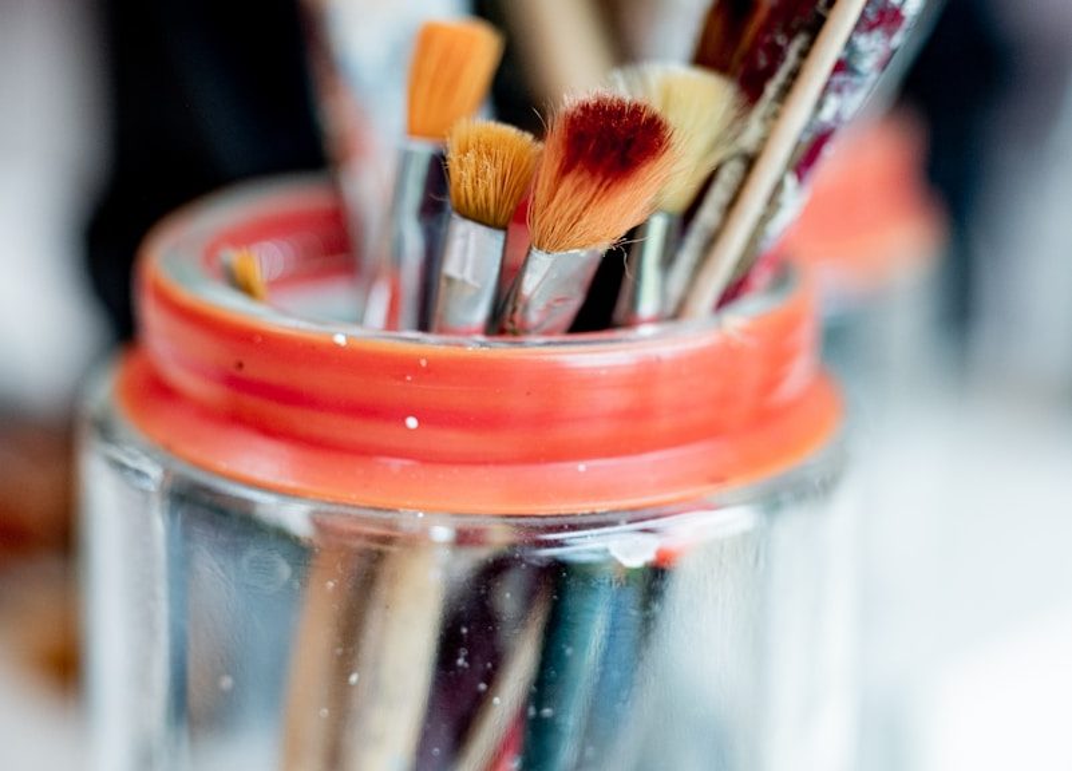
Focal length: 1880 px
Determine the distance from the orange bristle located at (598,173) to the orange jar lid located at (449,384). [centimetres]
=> 2.9 centimetres
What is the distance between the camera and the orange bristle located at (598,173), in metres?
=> 0.200 metres
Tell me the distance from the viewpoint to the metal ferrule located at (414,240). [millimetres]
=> 231 millimetres
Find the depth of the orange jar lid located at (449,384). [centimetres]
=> 20.9 centimetres
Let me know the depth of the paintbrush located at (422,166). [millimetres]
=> 226 millimetres
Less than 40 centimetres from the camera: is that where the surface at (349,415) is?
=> yes
